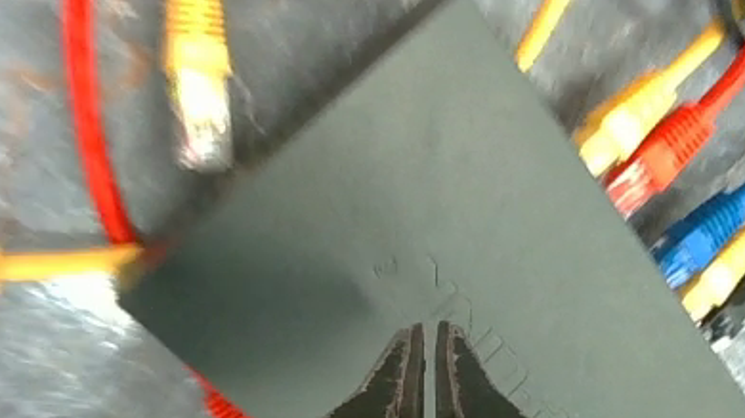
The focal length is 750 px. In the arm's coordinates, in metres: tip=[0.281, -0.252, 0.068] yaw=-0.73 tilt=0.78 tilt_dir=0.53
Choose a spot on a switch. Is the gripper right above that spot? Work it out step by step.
Switch: pixel (446, 241)
Going straight down, the gripper lands at: (388, 307)
Error right in the picture ≈ 0.014 m
Error up in the picture ≈ 0.015 m
Picture right, in the arm's axes = (cos(yaw), sin(yaw)) = (cos(-0.73), sin(-0.73)) = (0.745, -0.667)
Picture up, in the arm's axes = (-sin(yaw), cos(yaw)) = (0.667, 0.745)
Move = error right · picture right + error up · picture up = 0.014 · (0.745, -0.667) + 0.015 · (0.667, 0.745) = (0.020, 0.002) m
New position = tip + move = (0.281, -0.252) + (0.020, 0.002) = (0.301, -0.250) m
Distance to move = √(0.020² + 0.002²) = 0.02010 m
Lined up (within 0.02 m)? 0.02010 ≥ 0.02, so no
